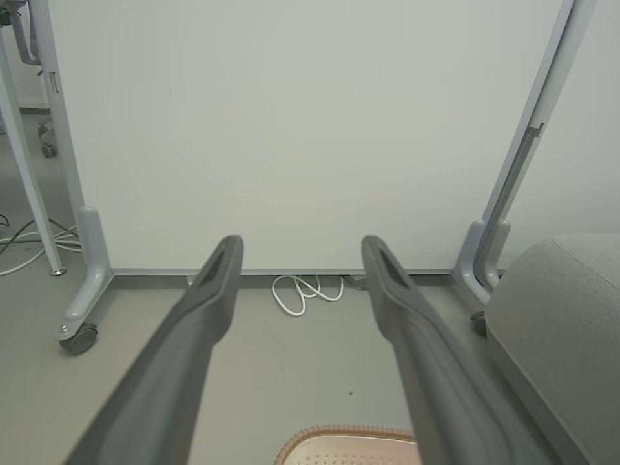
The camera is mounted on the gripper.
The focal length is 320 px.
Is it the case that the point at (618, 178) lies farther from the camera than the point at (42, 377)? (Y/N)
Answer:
Y.
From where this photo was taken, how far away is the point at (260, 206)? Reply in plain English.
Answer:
It's roughly 72.7 centimeters from the lens.
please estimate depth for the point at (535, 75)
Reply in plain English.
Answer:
About 65.8 centimeters.
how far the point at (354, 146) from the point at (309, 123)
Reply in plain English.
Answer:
Straight line: 11.1 centimeters.
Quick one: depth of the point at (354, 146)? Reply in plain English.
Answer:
I'd say 68.4 centimeters.
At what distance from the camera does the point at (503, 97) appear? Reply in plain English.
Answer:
Roughly 67.5 centimeters from the viewpoint.
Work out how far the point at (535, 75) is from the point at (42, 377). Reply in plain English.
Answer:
Around 117.7 centimeters, point to point.
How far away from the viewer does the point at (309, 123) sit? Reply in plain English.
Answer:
Roughly 64.7 centimeters from the viewpoint.
